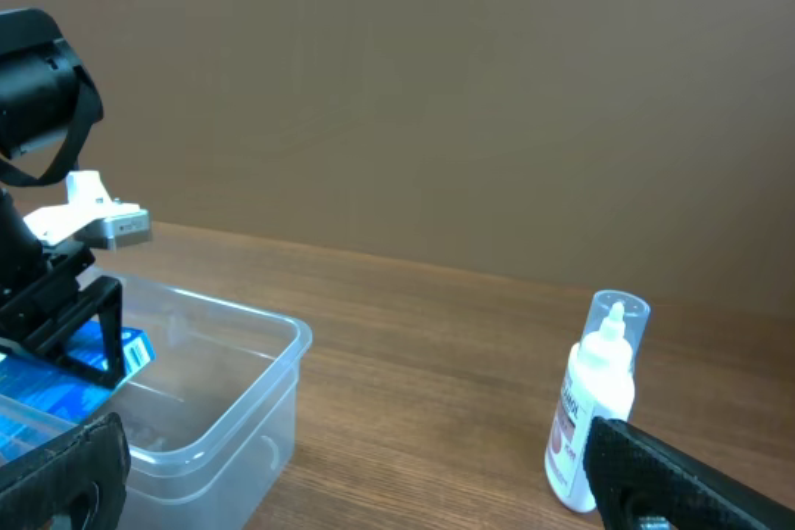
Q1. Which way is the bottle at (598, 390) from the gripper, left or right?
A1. Right.

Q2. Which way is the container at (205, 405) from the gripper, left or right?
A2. Left.

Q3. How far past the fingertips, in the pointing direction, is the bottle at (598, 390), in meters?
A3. 0.142 m.

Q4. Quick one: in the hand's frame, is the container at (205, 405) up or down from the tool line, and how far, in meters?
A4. 0.186 m down.

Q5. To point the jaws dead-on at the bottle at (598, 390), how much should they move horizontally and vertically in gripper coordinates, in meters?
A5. 0.127 m right and 0.104 m down.

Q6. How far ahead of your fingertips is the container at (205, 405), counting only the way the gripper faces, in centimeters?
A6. 22.1 cm.

